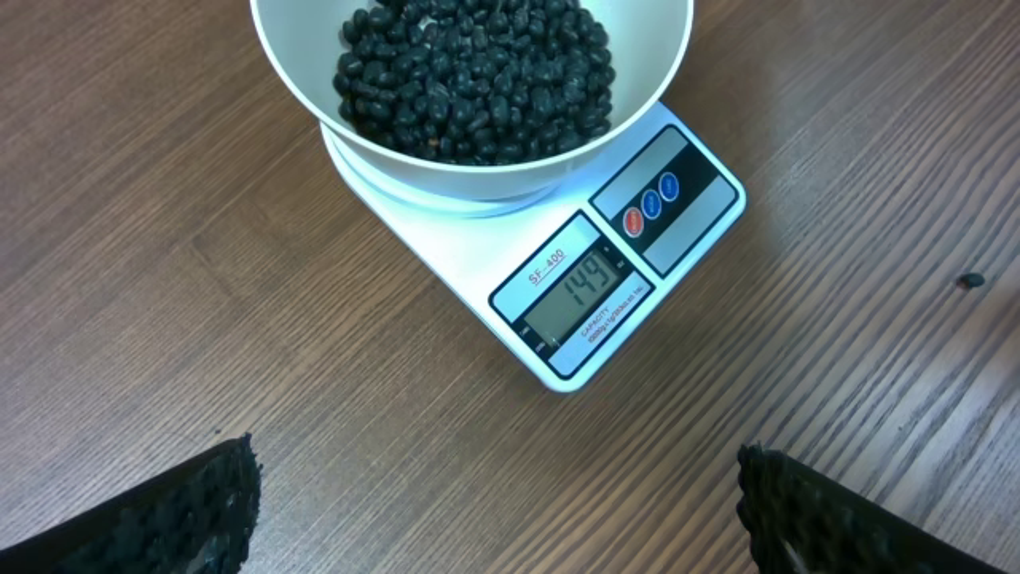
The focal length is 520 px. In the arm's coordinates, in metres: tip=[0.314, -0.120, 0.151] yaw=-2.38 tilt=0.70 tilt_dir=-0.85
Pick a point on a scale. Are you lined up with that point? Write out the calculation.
Scale: at (561, 260)
Spot straight below the gripper: (495, 439)
Gap right in the picture ≈ 0.030 m
Gap up in the picture ≈ 0.086 m
Picture right, in the arm's axes = (cos(yaw), sin(yaw)) = (cos(-2.38), sin(-2.38)) = (-0.724, -0.690)
Picture up, in the arm's axes = (-sin(yaw), cos(yaw)) = (0.690, -0.724)
Move = gap right · picture right + gap up · picture up = 0.030 · (-0.724, -0.690) + 0.086 · (0.690, -0.724) = (0.038, -0.083) m
Target = tip + move = (0.314, -0.120) + (0.038, -0.083) = (0.352, -0.203) m
Distance to move = √(0.038² + (-0.083)²) = 0.091 m
Lined up (within 0.02 m)? 0.091 ≥ 0.02, so no
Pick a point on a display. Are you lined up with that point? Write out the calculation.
Display: at (568, 303)
Spot straight below the gripper: (495, 439)
Gap right in the picture ≈ 0.034 m
Gap up in the picture ≈ 0.064 m
Picture right, in the arm's axes = (cos(yaw), sin(yaw)) = (cos(-2.38), sin(-2.38)) = (-0.724, -0.690)
Picture up, in the arm's axes = (-sin(yaw), cos(yaw)) = (0.690, -0.724)
Move = gap right · picture right + gap up · picture up = 0.034 · (-0.724, -0.690) + 0.064 · (0.690, -0.724) = (0.020, -0.070) m
Target = tip + move = (0.314, -0.120) + (0.020, -0.070) = (0.334, -0.190) m
Distance to move = √(0.020² + (-0.070)²) = 0.073 m
Lined up (within 0.02 m)? 0.073 ≥ 0.02, so no
